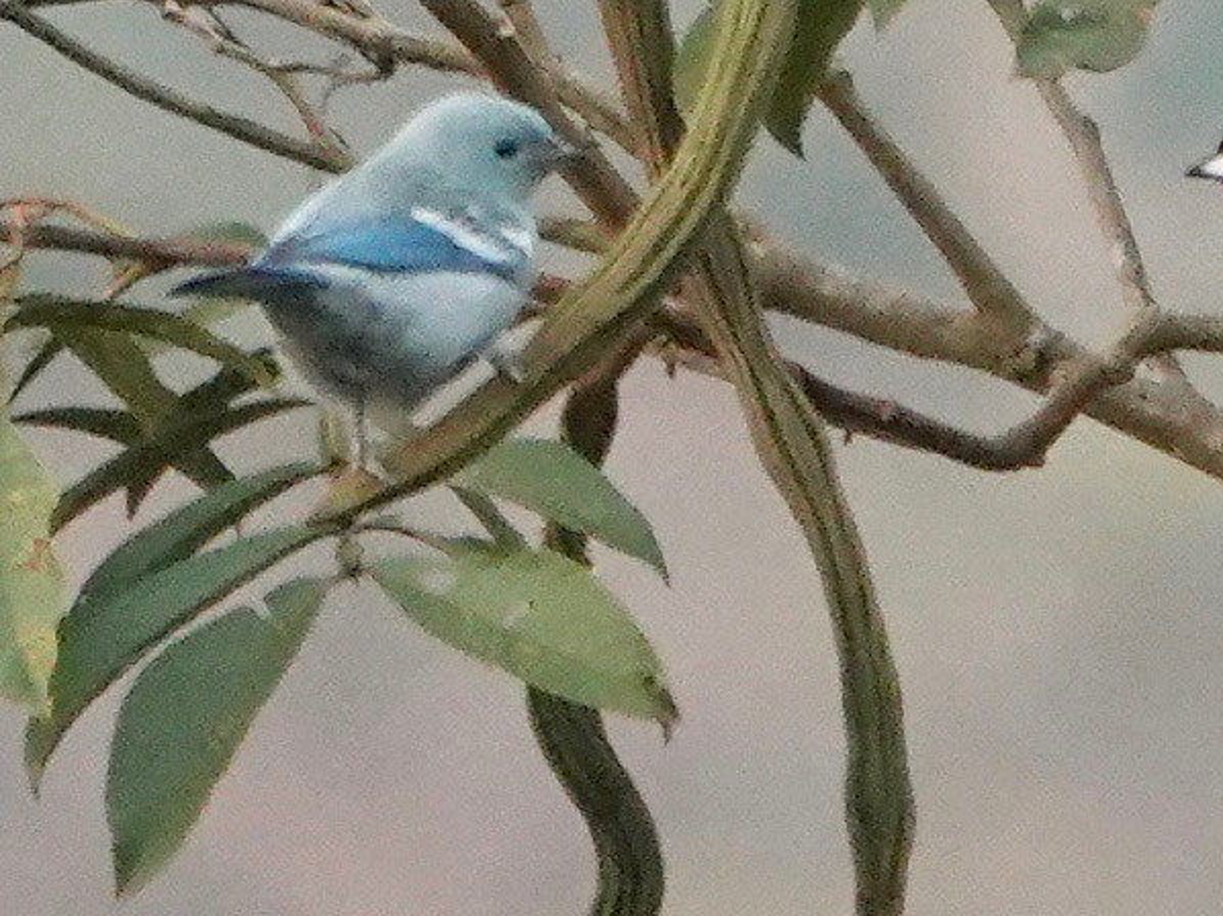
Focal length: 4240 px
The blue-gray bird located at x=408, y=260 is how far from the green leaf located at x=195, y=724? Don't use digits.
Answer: Twelve centimetres
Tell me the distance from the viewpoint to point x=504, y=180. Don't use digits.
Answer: One hundred two centimetres
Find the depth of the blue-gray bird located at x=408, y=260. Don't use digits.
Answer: Ninety-eight centimetres
